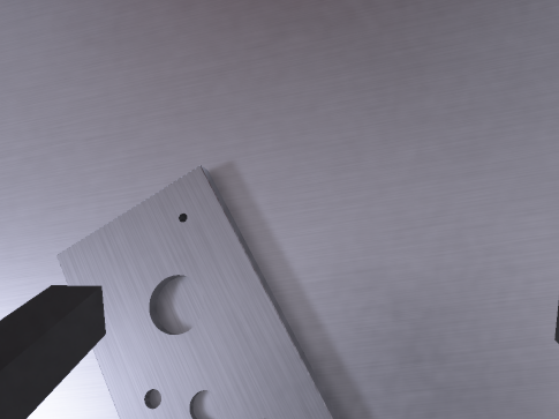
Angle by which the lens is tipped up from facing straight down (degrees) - 20°
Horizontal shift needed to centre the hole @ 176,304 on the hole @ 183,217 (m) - 0.04 meters
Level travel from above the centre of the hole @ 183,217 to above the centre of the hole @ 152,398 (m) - 0.08 meters
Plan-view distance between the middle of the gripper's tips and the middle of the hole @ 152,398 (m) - 0.11 meters
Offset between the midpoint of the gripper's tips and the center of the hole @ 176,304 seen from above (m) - 0.09 meters
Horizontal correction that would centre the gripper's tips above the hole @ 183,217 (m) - 0.10 meters
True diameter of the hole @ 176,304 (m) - 0.03 meters
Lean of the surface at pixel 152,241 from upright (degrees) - 90°
